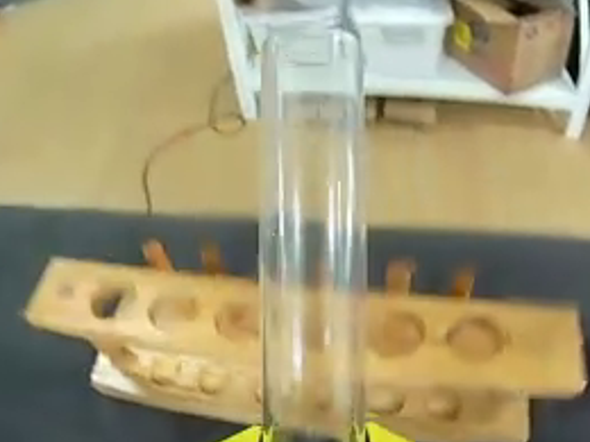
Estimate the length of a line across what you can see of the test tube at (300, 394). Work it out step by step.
Actual size ~ 2.1 cm
Edge pixels: (264, 394), (361, 394)
Size in pixels = 361 - 264 = 97 px
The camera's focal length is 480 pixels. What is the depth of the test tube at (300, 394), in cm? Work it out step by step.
Depth = focal length * actual size / size in pixels = 480 * 2.1 / 97 = 10.4 cm
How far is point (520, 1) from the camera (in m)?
1.244
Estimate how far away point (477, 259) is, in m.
0.300
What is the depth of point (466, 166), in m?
1.430
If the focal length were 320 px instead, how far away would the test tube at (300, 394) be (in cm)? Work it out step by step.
Depth = focal length * actual size / size in pixels = 320 * 2.1 / 97 = 6.9 cm
